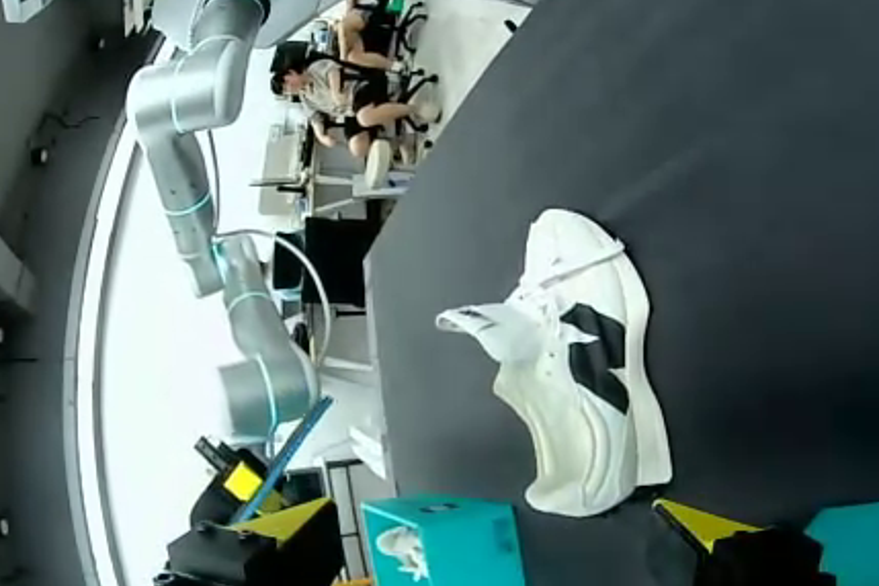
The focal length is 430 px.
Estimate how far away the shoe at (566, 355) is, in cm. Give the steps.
True size ≈ 20.8 cm
Edge pixels: (524, 274), (634, 486)
Size in the image = √((634 - 524)² + (486 - 274)²) = 239 px
Distance = focal length × true size / size in the image = 430 × 20.8 / 239 = 37.4 cm
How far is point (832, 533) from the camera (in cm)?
18.0
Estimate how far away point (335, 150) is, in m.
3.159
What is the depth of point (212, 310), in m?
2.829
